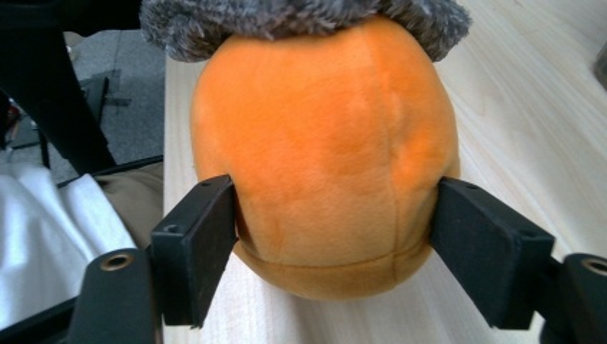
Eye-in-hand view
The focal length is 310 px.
Is the point at (468, 113) set back farther from the camera than the ball at pixel (322, 144)? (Y/N)
Y.
Based on this photo, what's the distance between the ball at pixel (322, 144) and the point at (125, 102)? Report lengths in centimetres. Roughly is fine. Number only.
140
Work out which of the point at (125, 102) and the point at (587, 70) is closer to the camera.
point at (587, 70)
Range to the point at (581, 49)? Report lengths in centimetres. Roughly is fine. Number only.
26
